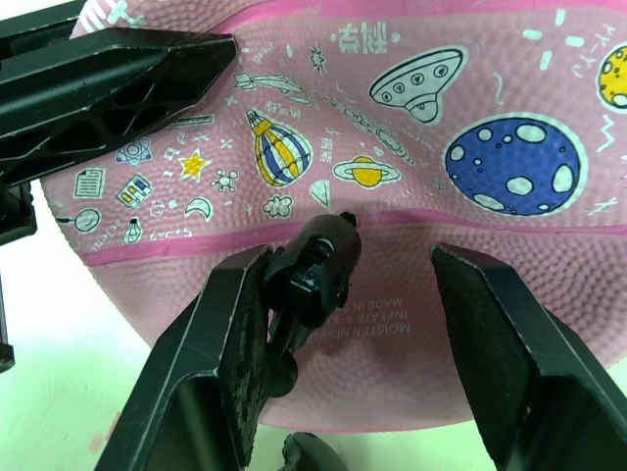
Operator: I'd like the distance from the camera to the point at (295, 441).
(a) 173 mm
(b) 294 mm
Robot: (a)
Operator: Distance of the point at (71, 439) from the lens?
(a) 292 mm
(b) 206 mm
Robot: (b)
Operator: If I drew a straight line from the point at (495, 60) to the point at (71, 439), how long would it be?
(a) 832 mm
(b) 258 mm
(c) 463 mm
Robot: (b)
